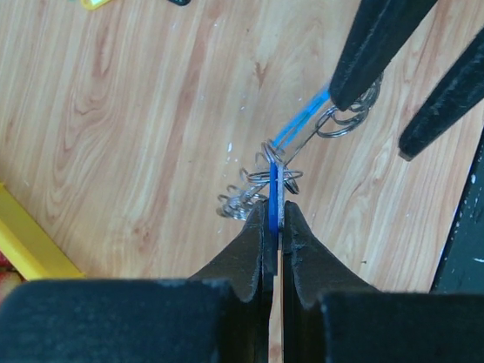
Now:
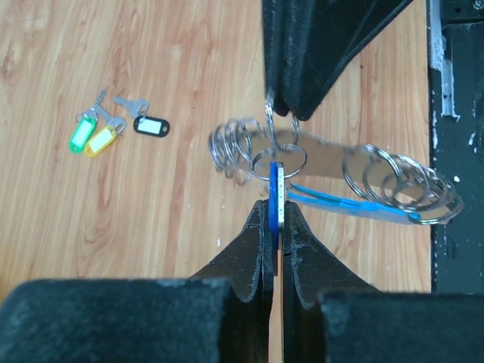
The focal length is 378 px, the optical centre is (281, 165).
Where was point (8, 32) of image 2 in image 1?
out of view
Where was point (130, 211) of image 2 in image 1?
[131, 88]
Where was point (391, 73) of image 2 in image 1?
out of view
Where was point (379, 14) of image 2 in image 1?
moved
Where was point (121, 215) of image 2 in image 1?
[120, 90]
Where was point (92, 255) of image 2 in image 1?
[83, 128]
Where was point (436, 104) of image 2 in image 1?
out of view
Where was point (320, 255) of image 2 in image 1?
on the gripper
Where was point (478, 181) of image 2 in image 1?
out of view
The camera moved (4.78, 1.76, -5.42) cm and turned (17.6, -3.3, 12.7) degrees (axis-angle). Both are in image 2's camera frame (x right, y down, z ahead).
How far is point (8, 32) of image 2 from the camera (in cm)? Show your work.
Match in image 1: out of view, so can't triangulate
Depth ≈ 53.7 cm
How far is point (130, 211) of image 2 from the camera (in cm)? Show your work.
Match in image 1: (131, 88)
Lens distortion: small
Without the rotation = (131, 88) rotated by (-17.6, 3.3, -12.7) degrees = (156, 236)
Shift in x = 156 - 130 = 26 px
Pixels from centre = 156 - 281 = -125 px
Depth = (focal length * move right - pixels from centre * move ahead) / shift = (378 * 4.78 - (-125) * (-5.42)) / 26 = (1806.84 - 677.5) / 26 = 1129.34 / 26 = 43.4 cm
